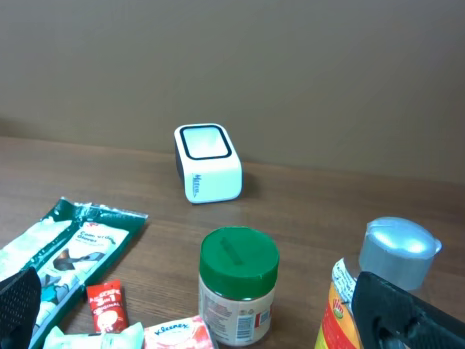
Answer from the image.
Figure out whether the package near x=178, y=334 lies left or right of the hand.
Should be left.

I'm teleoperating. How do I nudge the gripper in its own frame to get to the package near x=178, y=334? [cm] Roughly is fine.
Shift 2 cm left, 16 cm down and 11 cm forward.

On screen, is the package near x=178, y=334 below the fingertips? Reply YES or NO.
YES.

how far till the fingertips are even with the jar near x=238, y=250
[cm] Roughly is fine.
15 cm more.

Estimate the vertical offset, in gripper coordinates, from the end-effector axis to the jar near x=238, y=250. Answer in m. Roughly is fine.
The up/down offset of the jar near x=238, y=250 from the tool axis, in the gripper's own frame, is 0.10 m down.

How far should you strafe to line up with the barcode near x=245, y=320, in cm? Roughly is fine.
Maybe 4 cm right.

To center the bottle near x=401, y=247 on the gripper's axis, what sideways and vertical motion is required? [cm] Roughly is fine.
To center the bottle near x=401, y=247 on the tool axis, the gripper moves 11 cm right and 4 cm down.

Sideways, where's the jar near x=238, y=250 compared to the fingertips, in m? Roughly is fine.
0.03 m right or so.

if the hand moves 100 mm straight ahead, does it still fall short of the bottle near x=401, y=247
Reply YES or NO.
NO

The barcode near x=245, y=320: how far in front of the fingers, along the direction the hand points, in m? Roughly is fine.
Roughly 0.12 m.

